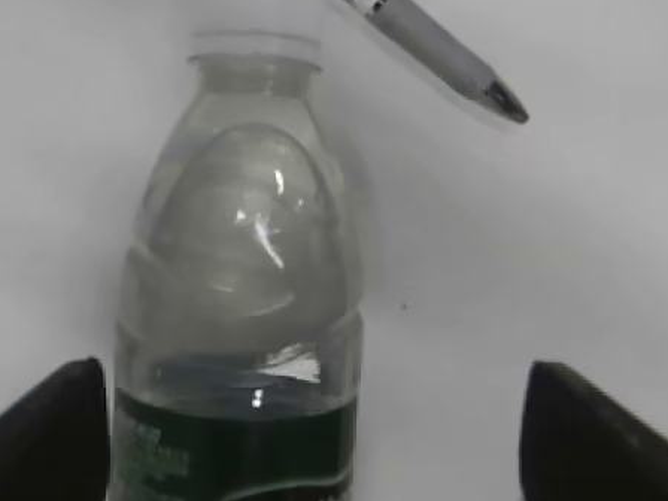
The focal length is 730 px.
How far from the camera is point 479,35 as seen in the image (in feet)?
0.673

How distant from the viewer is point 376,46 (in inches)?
7.98

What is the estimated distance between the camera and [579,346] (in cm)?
22.1

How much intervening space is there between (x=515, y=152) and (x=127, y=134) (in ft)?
0.359

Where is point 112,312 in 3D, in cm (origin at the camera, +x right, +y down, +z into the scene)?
(-6.2, 1.7, 20.3)

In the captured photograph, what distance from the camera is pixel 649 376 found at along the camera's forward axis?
8.86 inches

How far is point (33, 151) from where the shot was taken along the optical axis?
0.645 feet

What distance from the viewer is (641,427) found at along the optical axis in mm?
99

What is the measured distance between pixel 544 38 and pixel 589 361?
95 millimetres

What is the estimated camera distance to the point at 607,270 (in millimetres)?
219

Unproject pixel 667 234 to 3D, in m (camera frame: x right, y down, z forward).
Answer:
(0.097, -0.005, 0.220)

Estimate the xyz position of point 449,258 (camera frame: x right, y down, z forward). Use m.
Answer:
(0.033, 0.002, 0.214)

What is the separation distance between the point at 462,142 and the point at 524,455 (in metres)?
0.109

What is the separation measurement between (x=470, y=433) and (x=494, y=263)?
0.162 feet

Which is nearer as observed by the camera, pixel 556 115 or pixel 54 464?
pixel 54 464

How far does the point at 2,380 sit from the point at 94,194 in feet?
0.191

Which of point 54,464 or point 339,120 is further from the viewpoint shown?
point 339,120

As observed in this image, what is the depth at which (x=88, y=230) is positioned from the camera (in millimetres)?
199

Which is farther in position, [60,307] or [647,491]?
[60,307]

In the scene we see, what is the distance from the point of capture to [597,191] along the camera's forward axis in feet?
0.707

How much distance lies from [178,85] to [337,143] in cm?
4.7
